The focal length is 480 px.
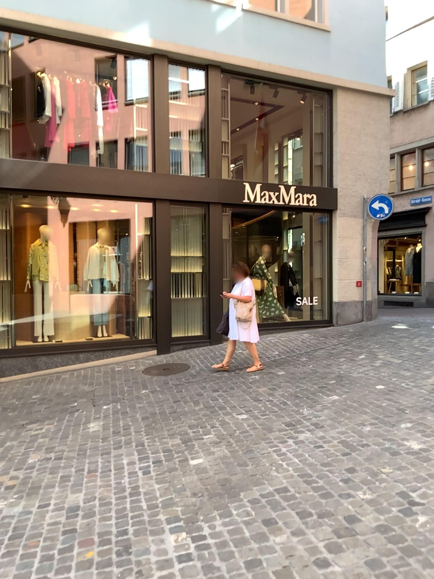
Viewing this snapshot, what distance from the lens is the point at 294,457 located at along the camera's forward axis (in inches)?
140

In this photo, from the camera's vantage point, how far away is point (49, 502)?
324cm

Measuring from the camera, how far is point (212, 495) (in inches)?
122

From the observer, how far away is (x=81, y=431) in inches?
186

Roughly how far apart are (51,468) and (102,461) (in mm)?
390

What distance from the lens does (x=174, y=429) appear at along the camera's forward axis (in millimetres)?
4547

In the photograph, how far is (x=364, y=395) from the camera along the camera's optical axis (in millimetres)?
4898

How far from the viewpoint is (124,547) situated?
2.58 metres

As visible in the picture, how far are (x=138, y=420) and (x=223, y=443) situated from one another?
1274mm

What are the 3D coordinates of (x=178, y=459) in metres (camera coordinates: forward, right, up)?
(3.80, -0.31, -1.35)

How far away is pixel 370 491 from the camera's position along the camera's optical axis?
2.91 meters

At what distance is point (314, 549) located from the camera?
239cm

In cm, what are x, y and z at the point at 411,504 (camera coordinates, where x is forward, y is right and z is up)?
(270, 109, -122)

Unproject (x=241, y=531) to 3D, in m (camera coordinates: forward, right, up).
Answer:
(2.62, 0.13, -1.32)
